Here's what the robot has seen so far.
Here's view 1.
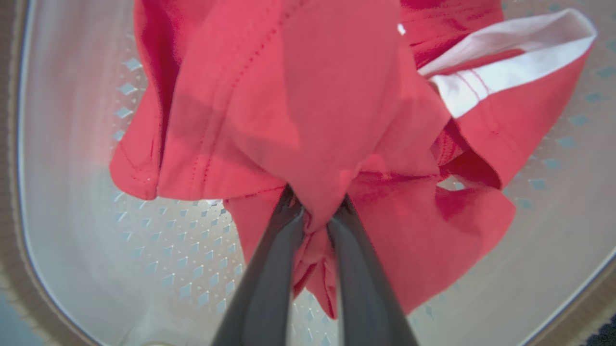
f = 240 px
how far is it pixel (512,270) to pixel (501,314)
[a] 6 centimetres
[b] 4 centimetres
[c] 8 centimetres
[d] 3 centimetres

d

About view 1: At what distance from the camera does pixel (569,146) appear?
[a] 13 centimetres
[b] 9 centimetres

a

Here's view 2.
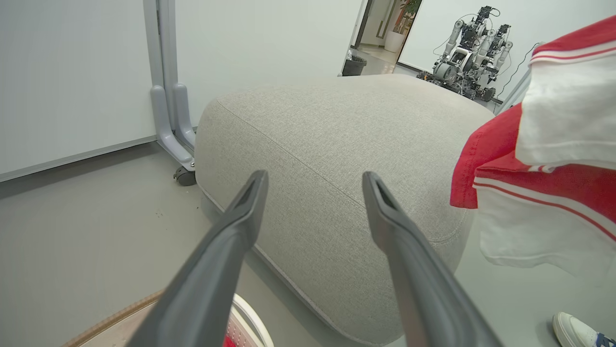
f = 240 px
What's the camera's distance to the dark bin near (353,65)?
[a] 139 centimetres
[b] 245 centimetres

a

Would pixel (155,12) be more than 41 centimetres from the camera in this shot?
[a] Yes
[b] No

a

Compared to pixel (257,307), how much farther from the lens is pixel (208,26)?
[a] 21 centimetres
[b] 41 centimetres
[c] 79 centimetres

a

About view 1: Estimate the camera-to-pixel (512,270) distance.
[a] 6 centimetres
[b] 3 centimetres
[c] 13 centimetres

c

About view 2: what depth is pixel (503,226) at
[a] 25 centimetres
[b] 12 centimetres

a

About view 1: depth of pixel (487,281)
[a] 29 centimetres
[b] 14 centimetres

b

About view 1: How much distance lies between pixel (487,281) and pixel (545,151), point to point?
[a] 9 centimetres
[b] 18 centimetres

a

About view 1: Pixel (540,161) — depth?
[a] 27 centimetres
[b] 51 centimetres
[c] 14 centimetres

c

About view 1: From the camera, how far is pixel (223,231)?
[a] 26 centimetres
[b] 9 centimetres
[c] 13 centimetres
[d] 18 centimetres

d

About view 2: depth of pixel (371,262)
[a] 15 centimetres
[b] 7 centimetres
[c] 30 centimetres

c

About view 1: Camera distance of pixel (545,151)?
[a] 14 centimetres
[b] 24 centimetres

a

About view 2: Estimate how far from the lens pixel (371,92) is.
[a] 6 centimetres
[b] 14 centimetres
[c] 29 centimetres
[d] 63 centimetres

d

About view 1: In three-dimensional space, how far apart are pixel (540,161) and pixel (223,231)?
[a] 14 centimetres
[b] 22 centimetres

b

